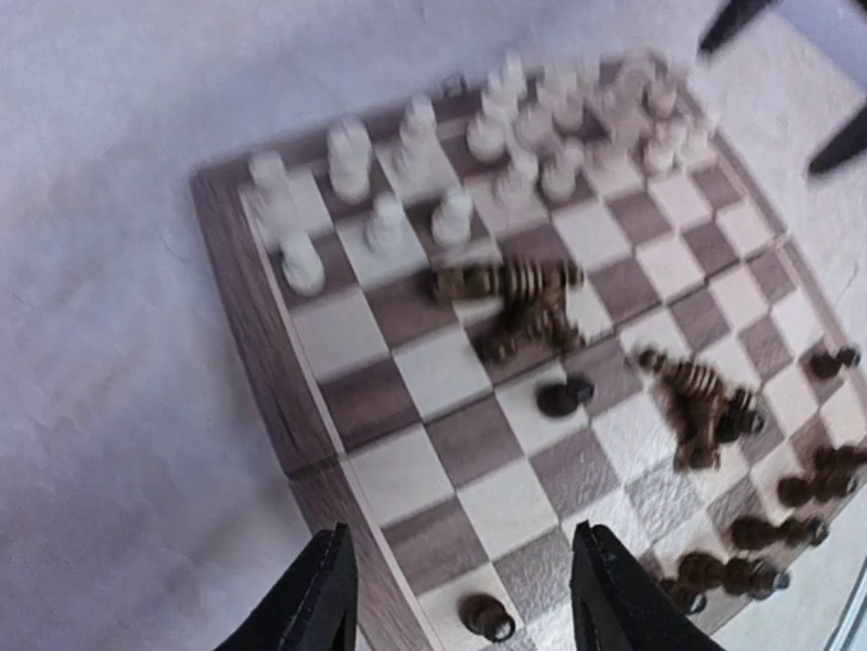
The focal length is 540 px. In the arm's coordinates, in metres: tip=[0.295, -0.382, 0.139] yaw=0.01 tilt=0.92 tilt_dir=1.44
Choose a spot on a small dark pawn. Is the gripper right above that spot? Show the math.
Small dark pawn: pixel (825, 365)
Spot straight below the gripper: (415, 541)
Error right in the image ≈ 0.210 m
Error up in the image ≈ 0.065 m
Image right, in the arm's axes = (cos(yaw), sin(yaw)) = (cos(0.01), sin(0.01)) = (1.000, 0.010)
Image up, in the arm's axes = (-sin(yaw), cos(yaw)) = (-0.010, 1.000)
Move = error right × image right + error up × image up = 0.210 × (1.000, 0.010) + 0.065 × (-0.010, 1.000) = (0.209, 0.067) m
Target = tip + move = (0.295, -0.382) + (0.209, 0.067) = (0.504, -0.315) m
Length of the move = √(0.209² + 0.067²) = 0.219 m
Lined up (within 0.02 m)? 0.219 ≥ 0.02, so no
